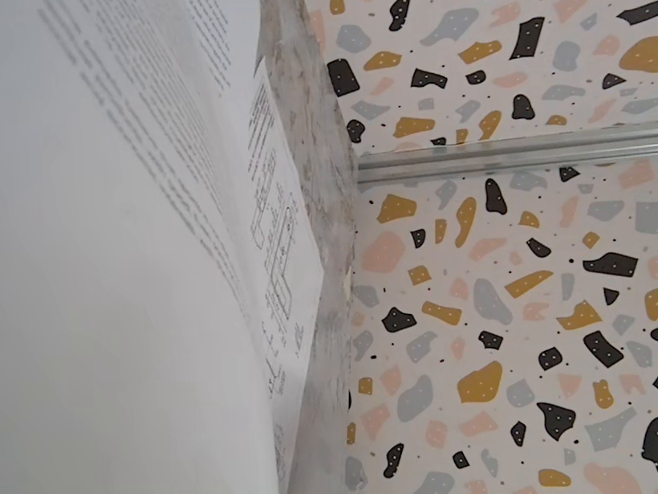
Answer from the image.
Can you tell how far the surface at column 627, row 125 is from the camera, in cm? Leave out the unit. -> 71.2
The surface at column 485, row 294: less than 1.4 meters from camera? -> yes
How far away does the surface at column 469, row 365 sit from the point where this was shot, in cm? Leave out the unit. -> 68.4
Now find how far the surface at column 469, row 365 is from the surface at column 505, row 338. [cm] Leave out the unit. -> 5.5
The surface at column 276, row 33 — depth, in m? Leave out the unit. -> 0.424
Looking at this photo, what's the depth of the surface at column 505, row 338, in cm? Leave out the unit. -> 68.8
